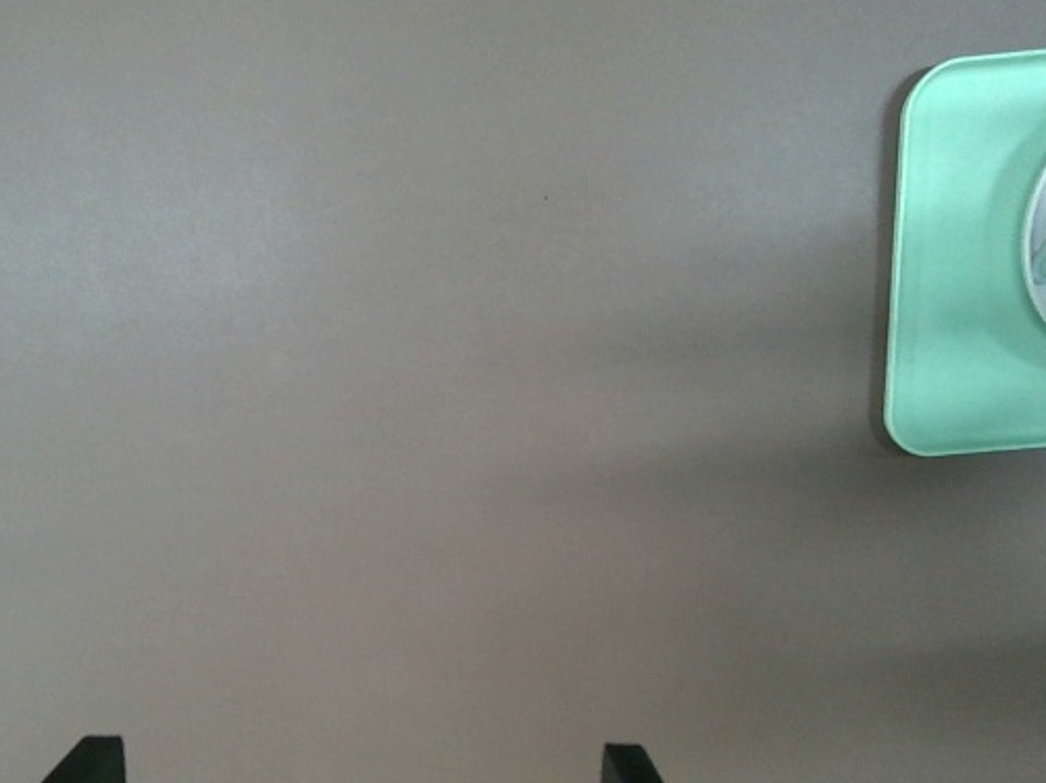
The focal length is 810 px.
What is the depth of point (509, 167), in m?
0.549
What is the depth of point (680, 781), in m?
0.656
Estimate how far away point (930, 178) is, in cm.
54.3
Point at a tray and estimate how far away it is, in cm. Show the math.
Position in the image: (972, 288)
Endpoints: (978, 57), (978, 452)
Size in the image = 452 − 57 = 395 px
Physical size ≈ 26.7 cm
Distance = focal length × physical size ÷ size in the image = 810 × 26.7 ÷ 395 = 54.8 cm
